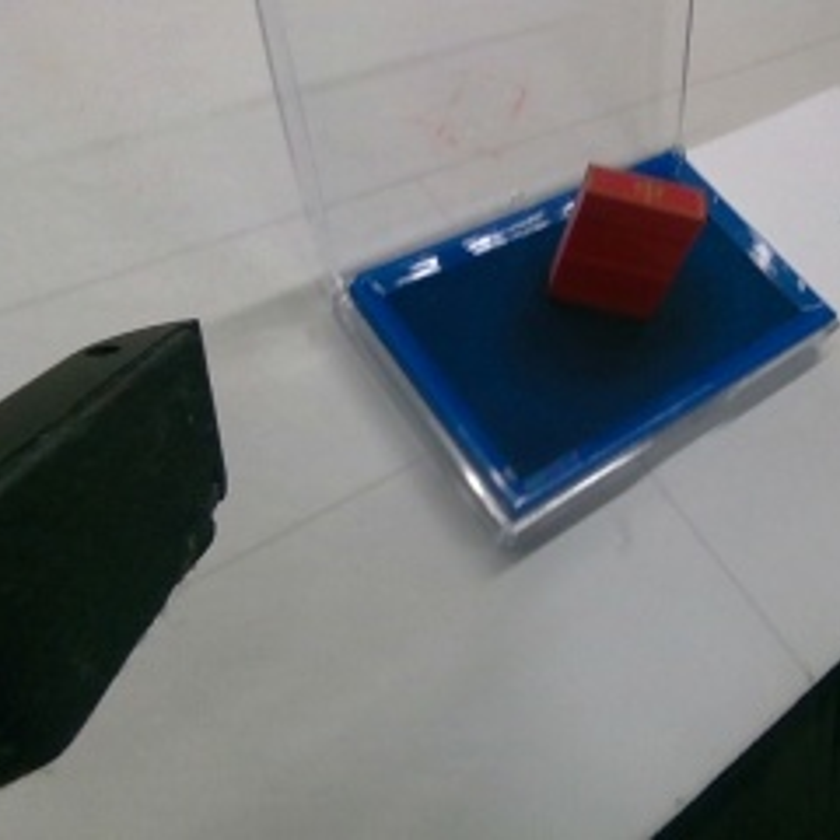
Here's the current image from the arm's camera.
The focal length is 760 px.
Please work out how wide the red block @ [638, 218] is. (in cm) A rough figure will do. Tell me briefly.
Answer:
Just about 3 cm.
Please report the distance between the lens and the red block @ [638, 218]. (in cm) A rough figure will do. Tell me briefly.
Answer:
Estimated at 20 cm.
